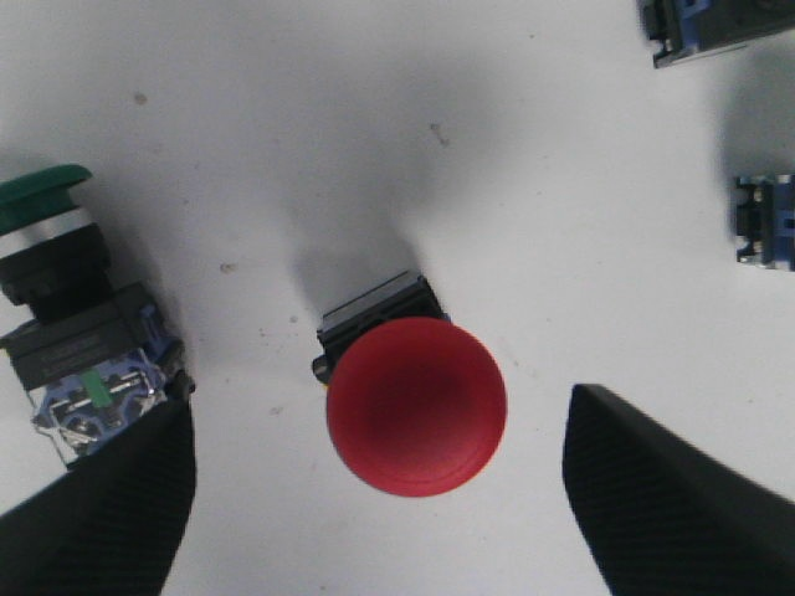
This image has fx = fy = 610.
Q: Determine whether the red button is wider than 50 millimeters. Yes or no?
A: No
Q: How far away does the red button sit from the point where this was shot? Tell me briefly.
A: Roughly 126 millimeters.
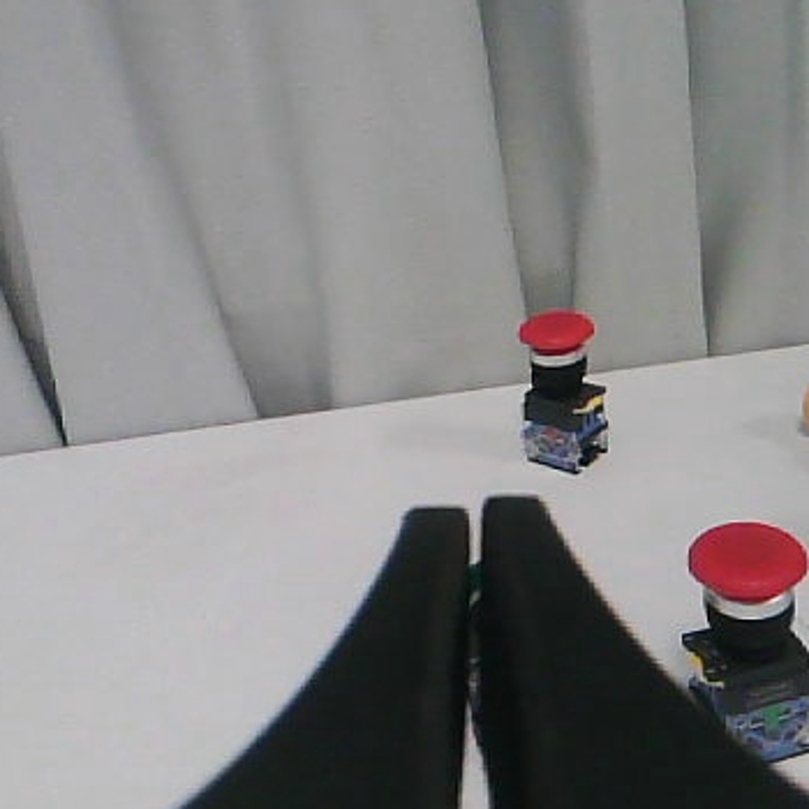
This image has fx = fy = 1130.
Q: How far away does the red button located at x=750, y=562 sit from the point where this was shot? Tell me briefly.
A: Roughly 361 millimeters.
